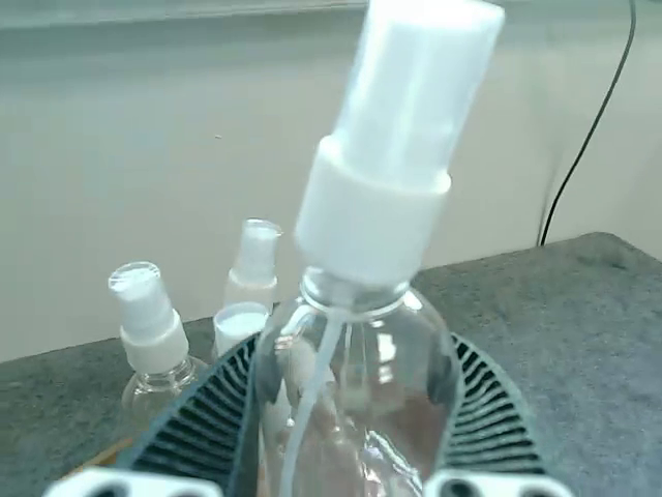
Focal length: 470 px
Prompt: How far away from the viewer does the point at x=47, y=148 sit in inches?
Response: Roughly 12.8 inches

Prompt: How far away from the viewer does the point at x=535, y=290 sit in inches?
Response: Roughly 16.2 inches

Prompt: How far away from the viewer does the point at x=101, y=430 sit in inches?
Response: Roughly 11.6 inches

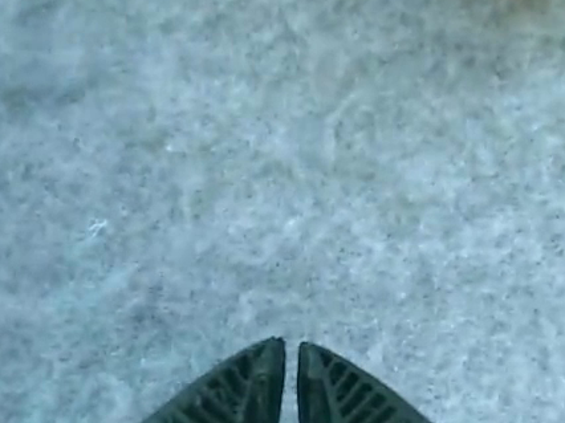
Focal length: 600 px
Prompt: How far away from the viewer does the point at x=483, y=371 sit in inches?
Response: Roughly 5.1 inches

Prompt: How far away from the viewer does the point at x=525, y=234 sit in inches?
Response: Roughly 5.3 inches

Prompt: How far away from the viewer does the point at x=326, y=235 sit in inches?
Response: Roughly 5.6 inches

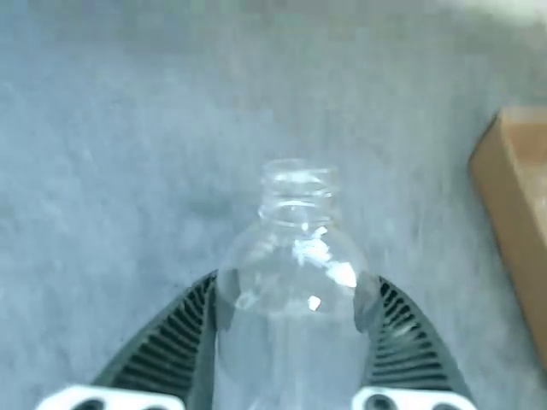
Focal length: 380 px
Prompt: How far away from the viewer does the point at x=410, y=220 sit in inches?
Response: Roughly 9.1 inches

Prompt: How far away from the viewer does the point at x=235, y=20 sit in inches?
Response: Roughly 13.0 inches

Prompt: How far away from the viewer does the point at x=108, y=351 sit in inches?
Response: Roughly 7.5 inches

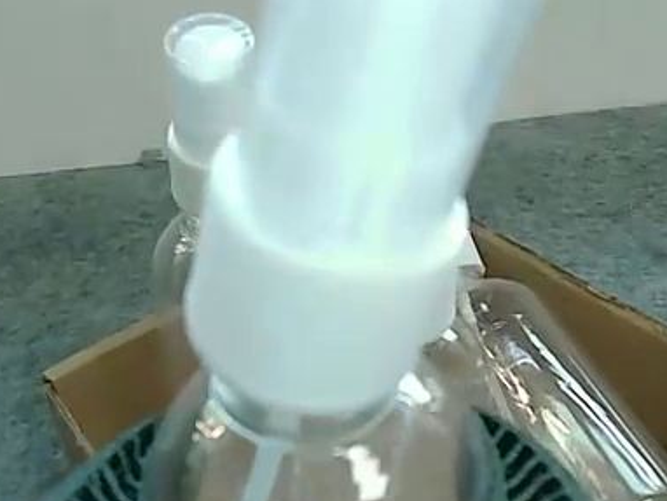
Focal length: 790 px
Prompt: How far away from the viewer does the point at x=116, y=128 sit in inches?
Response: Roughly 15.1 inches

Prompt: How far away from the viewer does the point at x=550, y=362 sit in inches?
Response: Roughly 8.9 inches

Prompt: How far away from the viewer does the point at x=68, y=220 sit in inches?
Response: Roughly 14.0 inches

